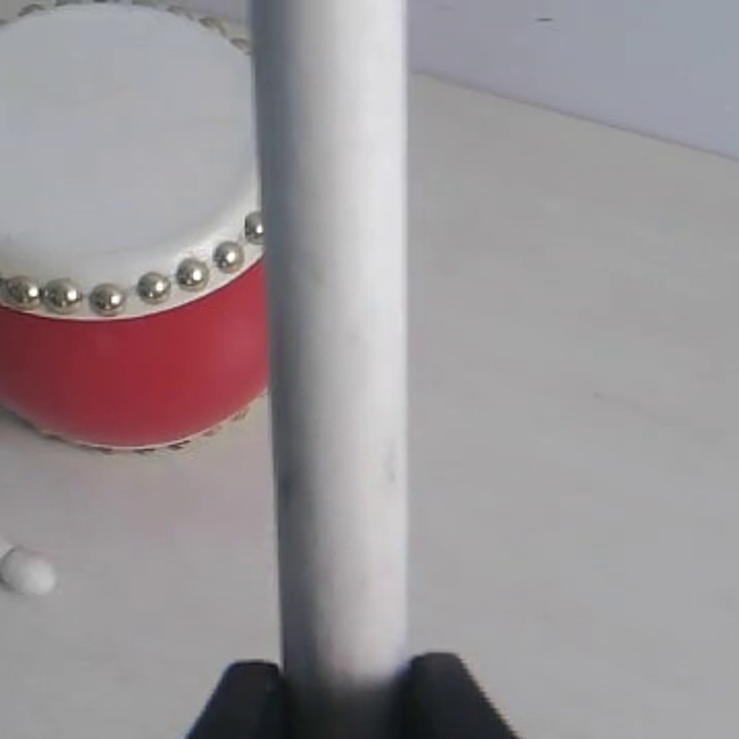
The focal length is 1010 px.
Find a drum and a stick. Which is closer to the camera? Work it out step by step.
Drum: at (85, 231), depth ~ 28.5 cm
Stick: at (332, 60), depth ~ 8.5 cm
Compare the depths: 8.5 < 28.5
Closer to the camera: stick
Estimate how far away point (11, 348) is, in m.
0.302
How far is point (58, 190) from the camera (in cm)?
29.0
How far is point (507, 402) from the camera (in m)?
0.390
